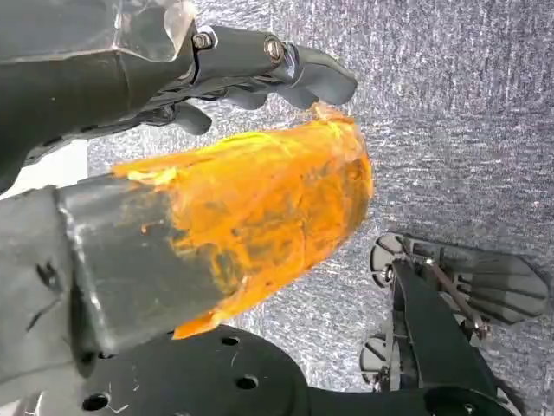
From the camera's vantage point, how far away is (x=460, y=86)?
0.505 m

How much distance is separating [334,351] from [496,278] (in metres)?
0.313

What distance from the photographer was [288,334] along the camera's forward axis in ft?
2.434

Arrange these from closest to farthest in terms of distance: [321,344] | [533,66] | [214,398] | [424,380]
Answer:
[214,398] < [424,380] < [533,66] < [321,344]

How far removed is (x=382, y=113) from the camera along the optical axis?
22.56 inches

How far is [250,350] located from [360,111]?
0.503 meters

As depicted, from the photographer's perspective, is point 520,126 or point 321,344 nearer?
point 520,126

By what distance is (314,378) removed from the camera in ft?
2.354

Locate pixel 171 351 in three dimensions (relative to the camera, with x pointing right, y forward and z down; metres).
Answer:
(-0.044, 0.151, 0.059)

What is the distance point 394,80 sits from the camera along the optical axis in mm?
557

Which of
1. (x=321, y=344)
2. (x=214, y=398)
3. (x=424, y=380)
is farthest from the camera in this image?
(x=321, y=344)

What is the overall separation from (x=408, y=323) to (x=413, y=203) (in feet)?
0.903

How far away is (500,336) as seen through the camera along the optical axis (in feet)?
1.670

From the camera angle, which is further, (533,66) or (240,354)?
(533,66)

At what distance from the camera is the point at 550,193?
461mm

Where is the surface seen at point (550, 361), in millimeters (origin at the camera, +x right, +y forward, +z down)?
(344, 480, 194)

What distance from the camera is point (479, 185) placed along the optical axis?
0.505 metres

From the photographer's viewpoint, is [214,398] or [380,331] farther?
[380,331]

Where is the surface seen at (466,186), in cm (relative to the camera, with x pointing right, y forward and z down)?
(25.5, 51.4, -2.9)

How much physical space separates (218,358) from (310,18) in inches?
24.08

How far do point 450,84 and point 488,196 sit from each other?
0.158m

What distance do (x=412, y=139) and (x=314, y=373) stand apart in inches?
18.33

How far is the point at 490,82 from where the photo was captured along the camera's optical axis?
19.07 inches
